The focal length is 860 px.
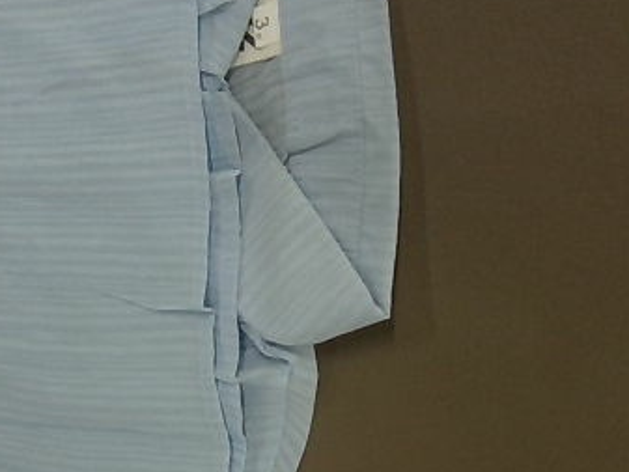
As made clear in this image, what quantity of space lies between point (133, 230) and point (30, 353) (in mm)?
77

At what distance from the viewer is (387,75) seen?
306 mm

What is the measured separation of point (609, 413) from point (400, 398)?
0.070 m

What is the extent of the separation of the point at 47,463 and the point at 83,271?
0.087 meters

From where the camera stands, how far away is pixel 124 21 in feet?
1.134

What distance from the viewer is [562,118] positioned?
0.931 feet

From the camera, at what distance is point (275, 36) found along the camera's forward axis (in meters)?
0.322

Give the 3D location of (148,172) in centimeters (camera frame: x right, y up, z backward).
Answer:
(-6.6, 2.5, -34.2)

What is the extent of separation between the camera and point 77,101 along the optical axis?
0.356m

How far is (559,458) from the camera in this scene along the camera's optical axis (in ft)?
0.935

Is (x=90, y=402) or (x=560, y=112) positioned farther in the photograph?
(x=90, y=402)

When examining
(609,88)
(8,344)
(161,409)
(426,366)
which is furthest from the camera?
(8,344)

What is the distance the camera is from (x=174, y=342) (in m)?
0.341

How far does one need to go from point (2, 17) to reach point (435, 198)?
205 mm

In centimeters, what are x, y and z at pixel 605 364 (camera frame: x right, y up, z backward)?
(9.3, -4.2, -27.9)

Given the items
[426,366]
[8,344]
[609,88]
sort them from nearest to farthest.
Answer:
[609,88]
[426,366]
[8,344]

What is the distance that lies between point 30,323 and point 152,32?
13.5 cm

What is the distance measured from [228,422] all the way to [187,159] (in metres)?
0.104

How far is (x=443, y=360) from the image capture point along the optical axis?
0.300 metres

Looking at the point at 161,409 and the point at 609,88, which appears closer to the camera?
the point at 609,88

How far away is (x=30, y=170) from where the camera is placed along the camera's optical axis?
1.205 ft

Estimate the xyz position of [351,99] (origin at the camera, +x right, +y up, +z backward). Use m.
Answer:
(0.013, 0.048, -0.309)

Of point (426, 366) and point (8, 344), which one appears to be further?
point (8, 344)
